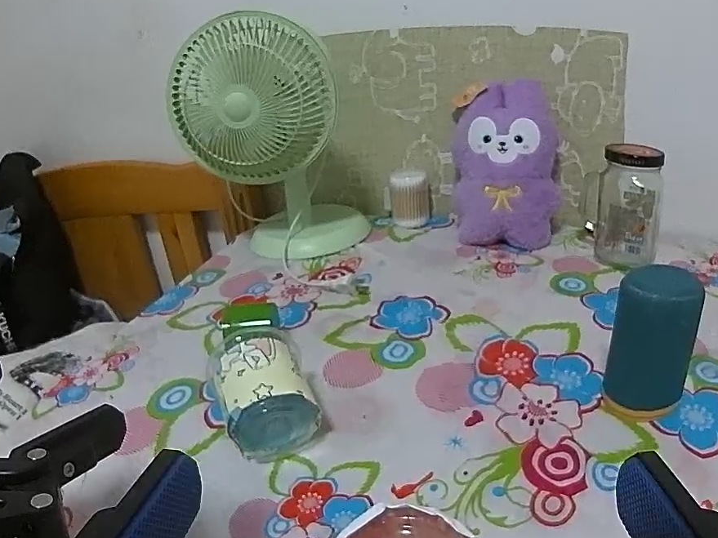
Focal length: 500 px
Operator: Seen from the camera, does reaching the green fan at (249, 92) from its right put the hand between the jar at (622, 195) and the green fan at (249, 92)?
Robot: Yes.
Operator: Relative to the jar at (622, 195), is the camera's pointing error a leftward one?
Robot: Yes.
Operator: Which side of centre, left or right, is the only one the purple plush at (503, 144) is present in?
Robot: Right.
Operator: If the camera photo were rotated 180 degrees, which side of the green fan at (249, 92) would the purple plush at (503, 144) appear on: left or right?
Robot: Left.
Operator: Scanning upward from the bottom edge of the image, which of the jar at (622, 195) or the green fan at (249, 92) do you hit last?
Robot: The green fan.
